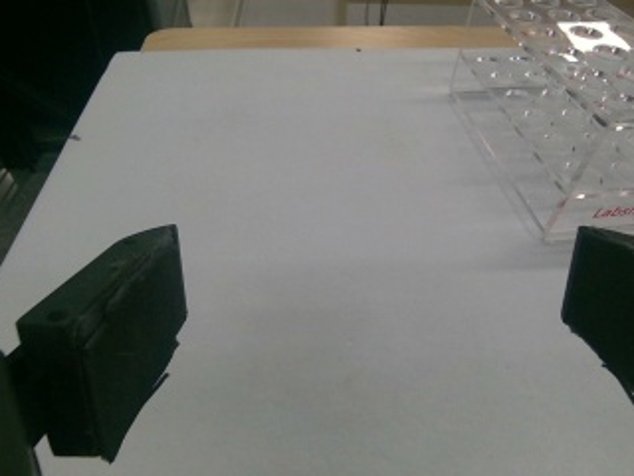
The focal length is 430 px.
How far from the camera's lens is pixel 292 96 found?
314 mm

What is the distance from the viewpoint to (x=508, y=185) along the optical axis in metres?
0.25

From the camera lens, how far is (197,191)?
0.24 metres

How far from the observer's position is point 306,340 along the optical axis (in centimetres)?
17.8

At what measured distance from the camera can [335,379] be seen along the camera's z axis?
16.6 cm

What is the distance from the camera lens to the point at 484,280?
0.657ft

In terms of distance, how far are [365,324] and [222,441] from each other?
2.81 inches

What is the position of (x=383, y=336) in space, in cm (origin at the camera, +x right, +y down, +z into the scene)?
(2.8, 4.1, 18.0)

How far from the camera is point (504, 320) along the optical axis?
186mm

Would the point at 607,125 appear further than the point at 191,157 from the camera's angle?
No

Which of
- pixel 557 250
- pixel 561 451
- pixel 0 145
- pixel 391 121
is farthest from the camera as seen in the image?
pixel 0 145

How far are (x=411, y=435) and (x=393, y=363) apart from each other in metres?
0.03

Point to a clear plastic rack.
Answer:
(593, 110)

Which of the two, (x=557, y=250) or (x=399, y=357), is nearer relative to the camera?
(x=399, y=357)

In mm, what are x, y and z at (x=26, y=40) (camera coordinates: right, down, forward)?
(-710, -483, 1064)

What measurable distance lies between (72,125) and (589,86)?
1323 millimetres

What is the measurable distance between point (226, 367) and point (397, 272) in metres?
0.09

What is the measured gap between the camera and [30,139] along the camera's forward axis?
1.21 meters
